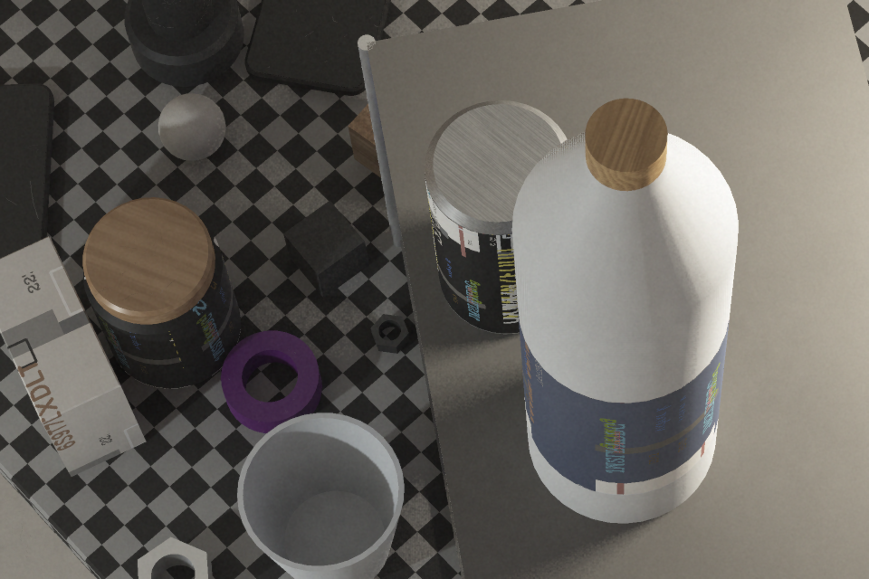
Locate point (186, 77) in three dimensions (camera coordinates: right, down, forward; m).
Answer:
(-0.148, -0.127, 1.596)

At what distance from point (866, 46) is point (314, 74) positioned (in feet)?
1.086

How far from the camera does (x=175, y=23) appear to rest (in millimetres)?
1566

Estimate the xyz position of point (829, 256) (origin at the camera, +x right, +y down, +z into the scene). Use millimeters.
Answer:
(190, -16, 1282)

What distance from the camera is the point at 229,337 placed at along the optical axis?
1.516 meters

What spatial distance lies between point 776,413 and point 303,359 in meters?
0.354

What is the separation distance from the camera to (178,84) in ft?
5.266

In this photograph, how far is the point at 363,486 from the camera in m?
1.483

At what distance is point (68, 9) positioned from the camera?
5.374 feet

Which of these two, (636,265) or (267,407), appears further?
(267,407)

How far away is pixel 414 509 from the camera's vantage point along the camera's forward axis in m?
1.496

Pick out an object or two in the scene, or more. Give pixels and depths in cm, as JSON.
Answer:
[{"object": "nut", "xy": [390, 323], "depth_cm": 153.6}, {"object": "ball", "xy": [192, 127], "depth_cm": 155.8}]

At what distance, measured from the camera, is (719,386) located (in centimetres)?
115.3

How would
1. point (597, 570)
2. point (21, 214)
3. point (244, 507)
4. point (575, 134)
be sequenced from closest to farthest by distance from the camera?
point (597, 570) → point (575, 134) → point (244, 507) → point (21, 214)

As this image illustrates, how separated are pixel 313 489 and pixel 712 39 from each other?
0.353 metres

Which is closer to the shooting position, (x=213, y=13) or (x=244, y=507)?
(x=244, y=507)

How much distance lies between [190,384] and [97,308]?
3.59 inches

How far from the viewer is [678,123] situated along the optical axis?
1315mm
